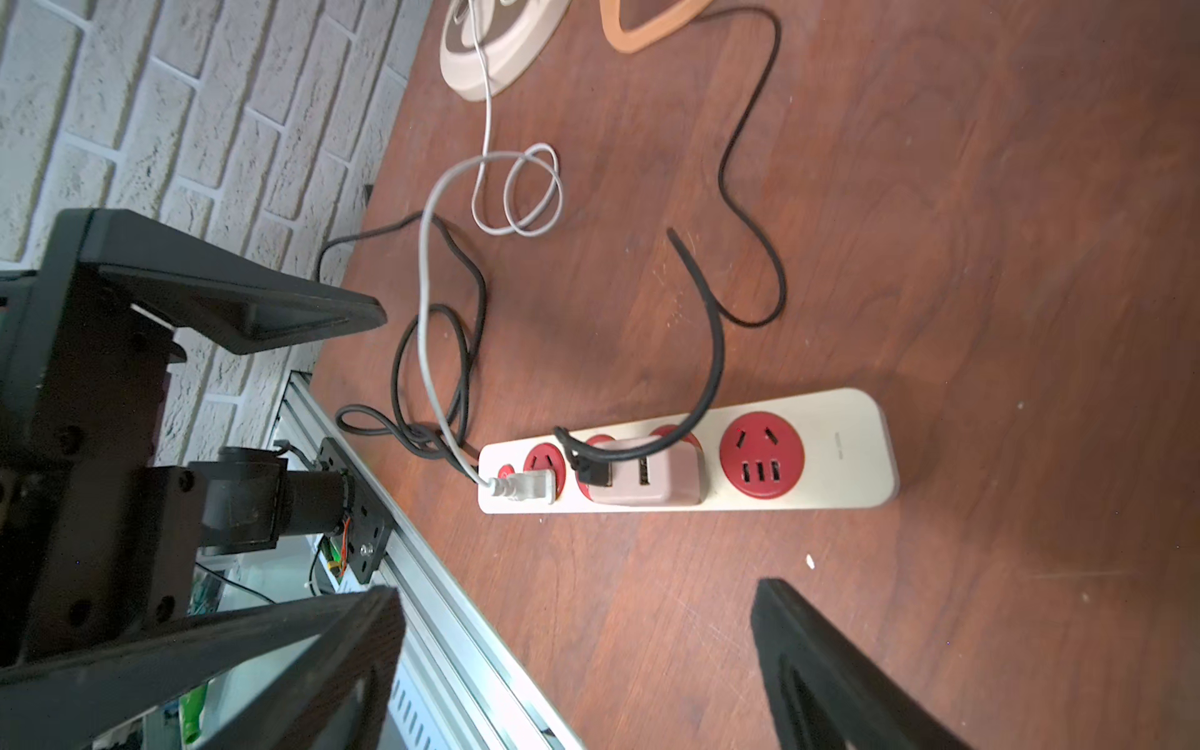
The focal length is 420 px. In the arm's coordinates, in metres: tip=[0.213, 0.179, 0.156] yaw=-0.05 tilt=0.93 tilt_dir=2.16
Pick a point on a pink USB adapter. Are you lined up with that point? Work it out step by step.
Pink USB adapter: pixel (649, 494)
Spot straight below the gripper: (769, 539)
Offset right in the image ≈ -0.031 m
Offset up in the image ≈ 0.020 m
Image right, in the arm's axes = (cos(yaw), sin(yaw)) = (cos(-0.05), sin(-0.05)) = (0.999, -0.050)
Image up, in the arm's axes = (-sin(yaw), cos(yaw)) = (0.050, 0.999)
Move = offset right × image right + offset up × image up = -0.031 × (0.999, -0.050) + 0.020 × (0.050, 0.999) = (-0.030, 0.022) m
New position = tip + move = (0.213, 0.179) + (-0.030, 0.022) = (0.183, 0.201) m
Length of the move = √((-0.030)² + 0.022²) = 0.037 m
Lined up (within 0.02 m)? 0.037 ≥ 0.02, so no
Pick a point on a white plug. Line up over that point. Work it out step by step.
White plug: pixel (525, 485)
Spot straight below the gripper: (769, 539)
Offset right in the image ≈ -0.128 m
Offset up in the image ≈ 0.023 m
Image right, in the arm's axes = (cos(yaw), sin(yaw)) = (cos(-0.05), sin(-0.05)) = (0.999, -0.050)
Image up, in the arm's axes = (-sin(yaw), cos(yaw)) = (0.050, 0.999)
Move = offset right × image right + offset up × image up = -0.128 × (0.999, -0.050) + 0.023 × (0.050, 0.999) = (-0.127, 0.029) m
New position = tip + move = (0.213, 0.179) + (-0.127, 0.029) = (0.086, 0.208) m
Length of the move = √((-0.127)² + 0.029²) = 0.130 m
Lined up to begin with (within 0.02 m)? 0.130 ≥ 0.02, so no
